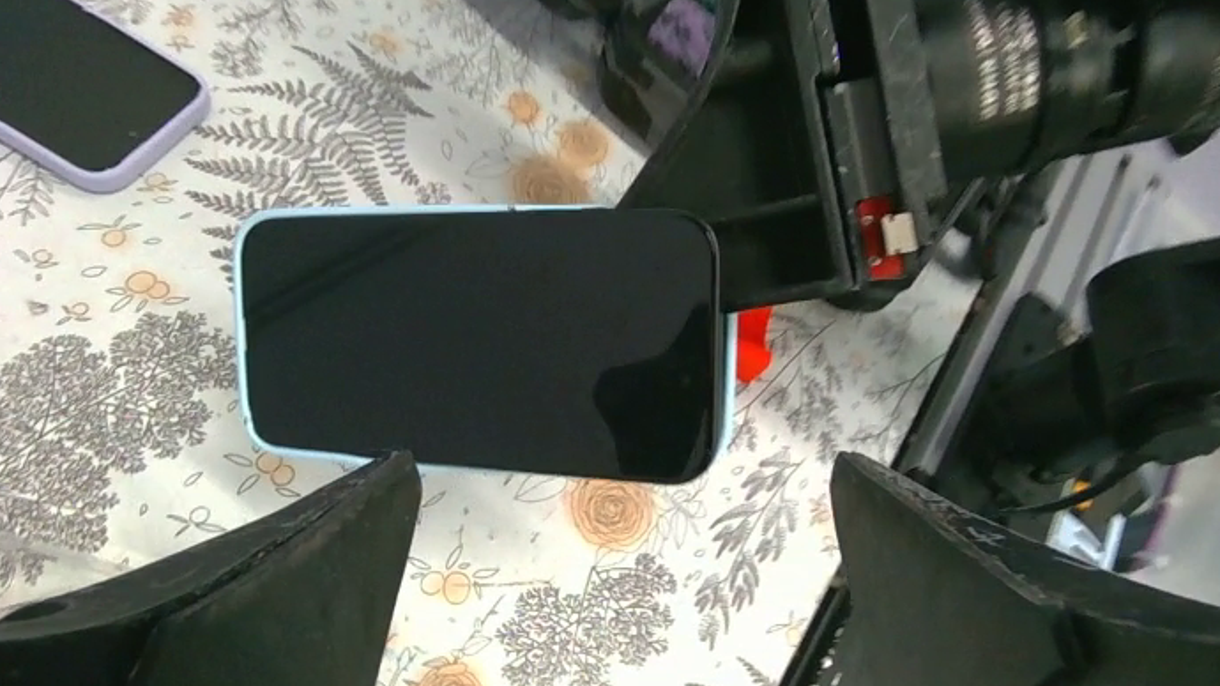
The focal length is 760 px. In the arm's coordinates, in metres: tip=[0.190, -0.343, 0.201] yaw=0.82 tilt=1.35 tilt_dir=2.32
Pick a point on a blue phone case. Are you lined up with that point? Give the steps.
Blue phone case: at (731, 329)
Where the gripper would land if lowered vertically: (472, 616)
Offset right in the image ~ 0.037 m
Offset up in the image ~ 0.048 m
Image right, in the arm's axes = (cos(yaw), sin(yaw)) = (cos(0.82), sin(0.82)) = (0.682, 0.731)
Image up, in the arm's axes = (-sin(yaw), cos(yaw)) = (-0.731, 0.682)
Move = offset right * image right + offset up * image up = 0.037 * (0.682, 0.731) + 0.048 * (-0.731, 0.682) = (-0.010, 0.060) m
New position = tip + move = (0.190, -0.343) + (-0.010, 0.060) = (0.180, -0.283) m
Length of the move = sqrt((-0.010)**2 + 0.060**2) = 0.061 m
Lined up (within 0.02 m)? 0.061 >= 0.02, so no
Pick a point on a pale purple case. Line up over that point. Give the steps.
Pale purple case: at (96, 181)
Where the gripper would land if lowered vertically: (472, 616)
Offset right in the image ~ -0.178 m
Offset up in the image ~ 0.165 m
Image right, in the arm's axes = (cos(yaw), sin(yaw)) = (cos(0.82), sin(0.82)) = (0.682, 0.731)
Image up, in the arm's axes = (-sin(yaw), cos(yaw)) = (-0.731, 0.682)
Move = offset right * image right + offset up * image up = -0.178 * (0.682, 0.731) + 0.165 * (-0.731, 0.682) = (-0.242, -0.018) m
New position = tip + move = (0.190, -0.343) + (-0.242, -0.018) = (-0.052, -0.361) m
Length of the move = sqrt((-0.242)**2 + (-0.018)**2) = 0.243 m
Already lined up (within 0.02 m)? 0.243 >= 0.02, so no
